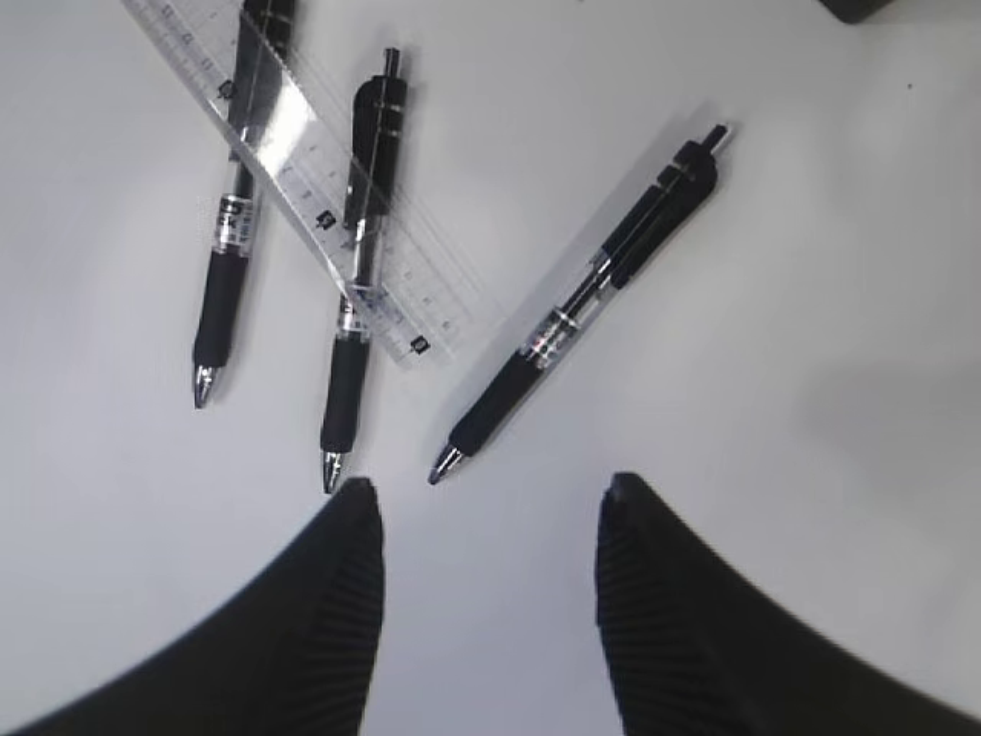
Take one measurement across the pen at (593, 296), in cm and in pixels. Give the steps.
Real size ≈ 14.5 cm
Endpoints: (450, 473), (730, 129)
Size in the image = √((730 − 450)² + (473 − 129)²) = 444 px
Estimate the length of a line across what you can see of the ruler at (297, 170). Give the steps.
Real size ≈ 3.3 cm
Endpoints: (268, 193), (350, 131)
Size in the image = √((350 − 268)² + (193 − 131)²) = 103 px
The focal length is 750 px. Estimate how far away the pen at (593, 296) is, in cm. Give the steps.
Depth = focal length × real size ÷ size in the image = 750 × 14.5 ÷ 444 = 24.5 cm
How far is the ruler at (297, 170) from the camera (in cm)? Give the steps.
Depth = focal length × real size ÷ size in the image = 750 × 3.3 ÷ 103 = 24.0 cm
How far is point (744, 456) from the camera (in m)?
0.251
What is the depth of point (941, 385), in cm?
24.2
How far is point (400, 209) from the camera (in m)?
0.248
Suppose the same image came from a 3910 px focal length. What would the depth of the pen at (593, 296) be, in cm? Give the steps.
Depth = focal length × real size ÷ size in the image = 3910 × 14.5 ÷ 444 = 127.7 cm
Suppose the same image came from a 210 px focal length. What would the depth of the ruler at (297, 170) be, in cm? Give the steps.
Depth = focal length × real size ÷ size in the image = 210 × 3.3 ÷ 103 = 6.7 cm
